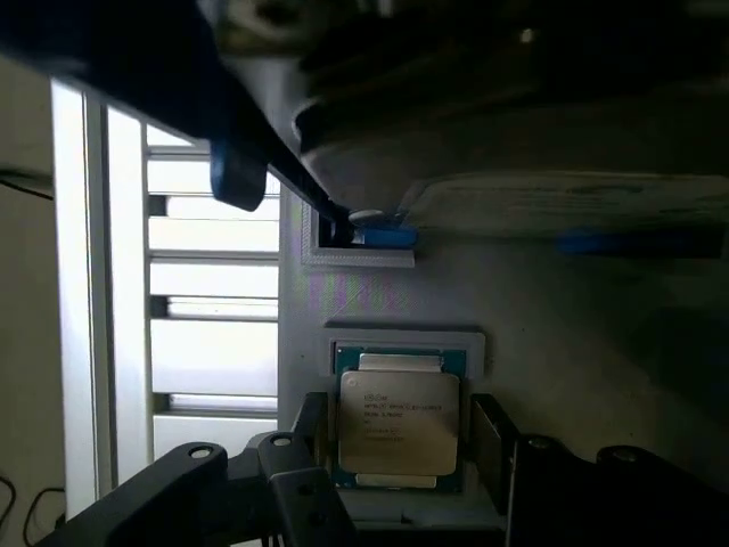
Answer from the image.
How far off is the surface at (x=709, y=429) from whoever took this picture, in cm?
The depth is 16.7 cm.
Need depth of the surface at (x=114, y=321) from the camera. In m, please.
I'd say 0.179 m.
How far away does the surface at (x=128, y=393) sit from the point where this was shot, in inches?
The surface at (x=128, y=393) sits about 7.1 in away.
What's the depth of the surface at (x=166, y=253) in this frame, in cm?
I'd say 17.6 cm.
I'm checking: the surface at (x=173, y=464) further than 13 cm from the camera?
No
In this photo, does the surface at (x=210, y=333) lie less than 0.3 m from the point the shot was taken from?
Yes
